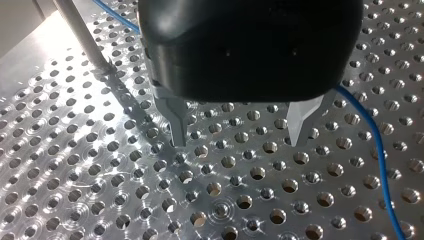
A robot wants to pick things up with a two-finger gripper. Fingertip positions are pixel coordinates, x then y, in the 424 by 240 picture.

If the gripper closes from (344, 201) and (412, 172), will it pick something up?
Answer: Yes

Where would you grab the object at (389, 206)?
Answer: [[360, 201], [406, 185]]

